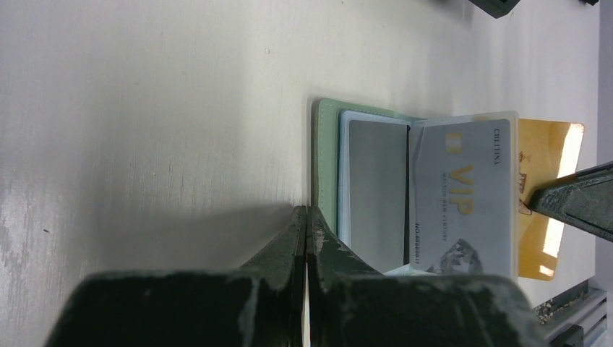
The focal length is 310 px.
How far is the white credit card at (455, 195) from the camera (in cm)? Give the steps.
Actual size ≈ 5.5 cm
Opposite edges: (409, 195), (516, 195)
Size in the image = 516 − 409 = 107 px
Distance from the camera = focal length × actual size ÷ size in the image = 310 × 5.5 ÷ 107 = 15.9 cm
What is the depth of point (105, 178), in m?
0.104
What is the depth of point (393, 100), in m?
0.196
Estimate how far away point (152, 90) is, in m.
0.113
